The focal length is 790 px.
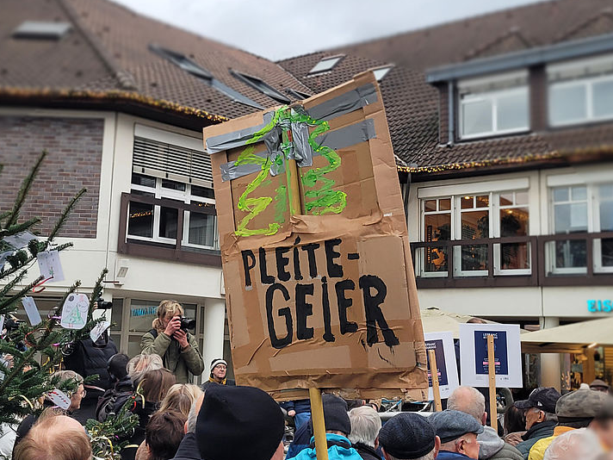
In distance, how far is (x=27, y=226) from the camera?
8.47 feet

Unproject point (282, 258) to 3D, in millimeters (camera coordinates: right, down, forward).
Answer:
(-78, 94, 2600)

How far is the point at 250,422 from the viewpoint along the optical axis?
2.57 m

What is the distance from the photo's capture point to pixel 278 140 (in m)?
2.58

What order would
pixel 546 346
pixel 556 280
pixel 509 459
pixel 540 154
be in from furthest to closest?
pixel 509 459, pixel 546 346, pixel 556 280, pixel 540 154

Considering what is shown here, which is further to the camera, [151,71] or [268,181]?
[268,181]

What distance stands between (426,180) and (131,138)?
69 centimetres

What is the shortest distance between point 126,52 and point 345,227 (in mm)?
1371

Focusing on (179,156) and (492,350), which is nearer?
(179,156)

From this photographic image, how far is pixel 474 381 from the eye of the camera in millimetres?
6379

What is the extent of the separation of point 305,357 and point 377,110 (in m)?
0.84

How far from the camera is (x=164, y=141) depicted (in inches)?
88.8

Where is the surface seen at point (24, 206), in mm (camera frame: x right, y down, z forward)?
(-1037, -87, 2889)

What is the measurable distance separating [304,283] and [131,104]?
136cm

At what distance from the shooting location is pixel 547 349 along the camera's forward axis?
6.61 ft

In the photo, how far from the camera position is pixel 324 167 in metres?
2.49

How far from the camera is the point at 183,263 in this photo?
13.1 m

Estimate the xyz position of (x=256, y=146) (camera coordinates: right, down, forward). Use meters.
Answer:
(-0.17, -0.28, 2.61)

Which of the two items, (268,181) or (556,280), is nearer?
(556,280)

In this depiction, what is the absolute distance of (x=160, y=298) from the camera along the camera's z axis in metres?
13.6

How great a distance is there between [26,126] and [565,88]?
30.3 inches

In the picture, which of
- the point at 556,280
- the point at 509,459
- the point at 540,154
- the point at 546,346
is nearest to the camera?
the point at 540,154

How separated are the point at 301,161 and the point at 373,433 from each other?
2352 millimetres
